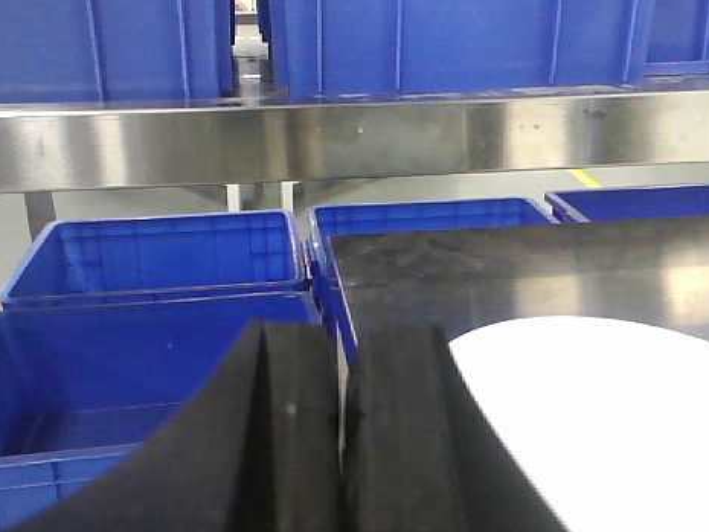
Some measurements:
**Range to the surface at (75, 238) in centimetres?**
122.9 centimeters

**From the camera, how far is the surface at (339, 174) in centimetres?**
57.8 centimeters

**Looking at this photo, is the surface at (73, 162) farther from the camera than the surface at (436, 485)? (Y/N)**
Y

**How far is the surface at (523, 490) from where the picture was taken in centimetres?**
8.3 centimeters

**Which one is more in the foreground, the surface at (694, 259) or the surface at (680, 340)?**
The surface at (680, 340)

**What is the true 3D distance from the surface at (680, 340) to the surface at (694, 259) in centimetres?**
17.2 centimeters

